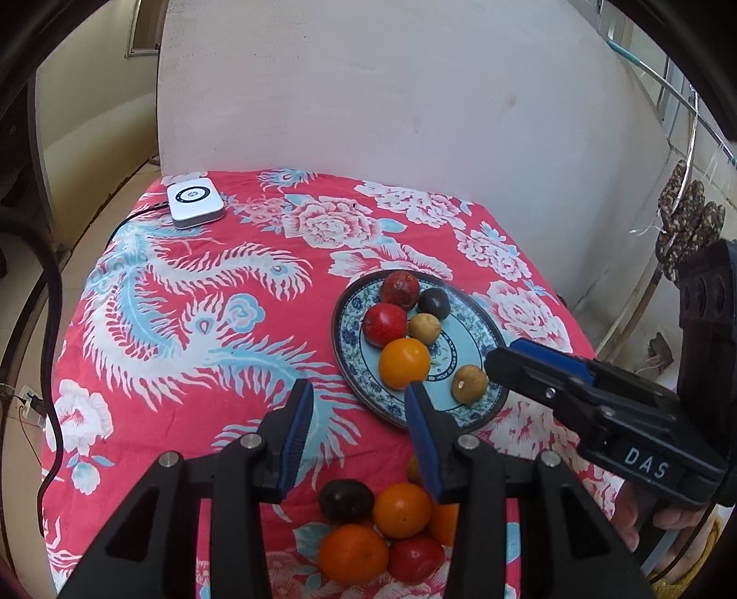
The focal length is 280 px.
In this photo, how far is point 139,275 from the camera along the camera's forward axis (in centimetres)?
19.0

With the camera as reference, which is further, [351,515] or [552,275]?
[552,275]

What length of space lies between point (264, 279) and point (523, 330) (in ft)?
0.846

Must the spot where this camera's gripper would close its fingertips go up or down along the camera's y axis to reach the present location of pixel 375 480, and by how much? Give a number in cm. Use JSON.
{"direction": "down", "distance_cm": 6.1}

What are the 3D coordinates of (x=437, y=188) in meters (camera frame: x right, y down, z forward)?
(0.141, -0.217, 0.433)

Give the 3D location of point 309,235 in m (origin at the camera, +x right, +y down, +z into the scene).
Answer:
(-0.046, -0.080, 0.272)

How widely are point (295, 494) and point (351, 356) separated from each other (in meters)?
0.095

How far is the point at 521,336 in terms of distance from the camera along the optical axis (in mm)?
254

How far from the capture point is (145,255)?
0.204m

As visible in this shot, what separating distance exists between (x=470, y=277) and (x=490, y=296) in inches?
1.28

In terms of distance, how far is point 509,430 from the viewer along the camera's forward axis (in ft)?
0.588

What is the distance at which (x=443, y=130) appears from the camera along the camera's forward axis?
1.146 ft

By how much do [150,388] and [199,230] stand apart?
17.1cm

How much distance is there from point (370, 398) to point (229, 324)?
0.111m

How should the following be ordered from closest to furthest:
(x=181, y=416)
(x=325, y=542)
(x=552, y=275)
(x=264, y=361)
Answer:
(x=325, y=542)
(x=181, y=416)
(x=264, y=361)
(x=552, y=275)

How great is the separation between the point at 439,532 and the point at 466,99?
49.6 cm

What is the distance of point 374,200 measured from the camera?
1.180 ft

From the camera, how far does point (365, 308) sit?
0.221 meters

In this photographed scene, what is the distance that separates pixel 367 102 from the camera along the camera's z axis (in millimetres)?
302

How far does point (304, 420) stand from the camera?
0.311 ft

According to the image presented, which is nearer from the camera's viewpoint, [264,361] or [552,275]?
[264,361]

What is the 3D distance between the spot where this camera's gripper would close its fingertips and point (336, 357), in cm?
4.5

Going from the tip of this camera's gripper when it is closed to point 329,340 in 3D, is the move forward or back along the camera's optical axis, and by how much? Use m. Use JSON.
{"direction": "forward", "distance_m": 0.070}

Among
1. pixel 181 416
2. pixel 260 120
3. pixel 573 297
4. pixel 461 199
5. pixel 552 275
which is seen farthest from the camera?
pixel 573 297

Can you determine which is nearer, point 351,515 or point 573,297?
point 351,515

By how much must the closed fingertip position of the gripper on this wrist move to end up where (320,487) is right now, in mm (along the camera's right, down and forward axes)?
(-19, 60, 4)

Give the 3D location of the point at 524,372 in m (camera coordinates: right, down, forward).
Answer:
(0.078, 0.026, 0.112)
